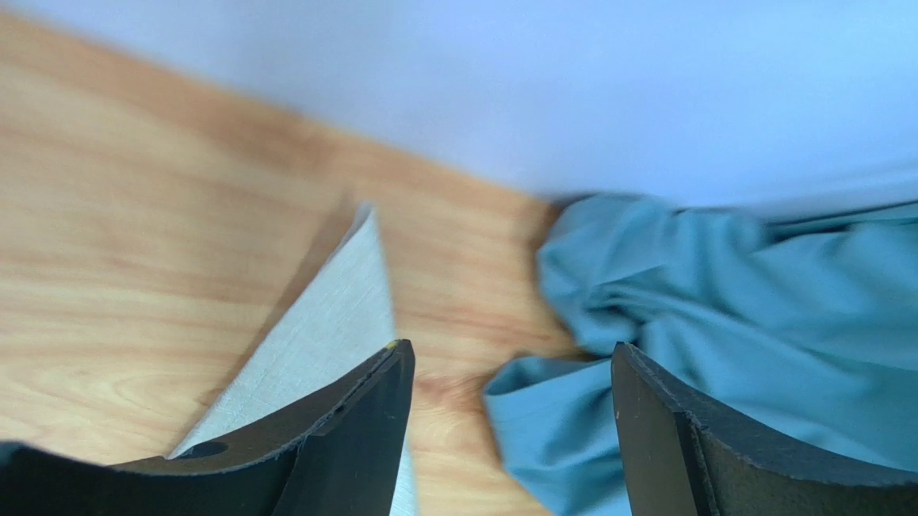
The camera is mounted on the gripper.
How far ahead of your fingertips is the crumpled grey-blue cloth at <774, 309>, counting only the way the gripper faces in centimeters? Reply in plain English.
It's 13.1 cm.
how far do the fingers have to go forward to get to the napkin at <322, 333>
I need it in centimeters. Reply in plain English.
Approx. 6.8 cm.
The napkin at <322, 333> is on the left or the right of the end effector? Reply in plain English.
Easy: left.
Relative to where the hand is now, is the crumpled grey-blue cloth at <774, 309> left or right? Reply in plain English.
right
